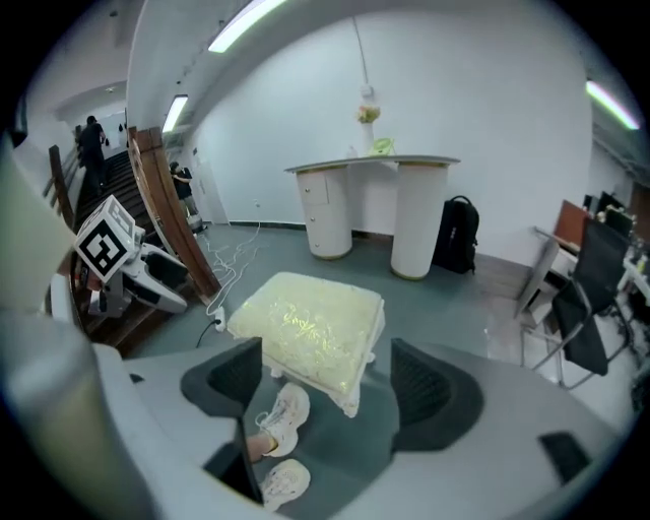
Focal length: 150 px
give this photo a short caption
fisheye view of a room beside a staircase
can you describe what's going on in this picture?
it's a fisheye view of an indoor space with white walls and a grey-green floor, where a low stool or table with a shiny pale cover sits in the middle. behind it there's a curved desk against the wall with a black bag beside it, and a staircase with wooden railings is on the left. a couple of people are over by the stairs, and someone's white shoes show near the bottom.
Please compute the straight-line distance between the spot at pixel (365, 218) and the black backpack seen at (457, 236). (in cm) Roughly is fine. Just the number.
80
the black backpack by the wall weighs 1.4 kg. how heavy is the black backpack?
1.4 kg
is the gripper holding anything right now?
no, there's nothing visible between the two black gripper fingers.
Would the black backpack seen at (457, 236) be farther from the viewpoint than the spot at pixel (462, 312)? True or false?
True
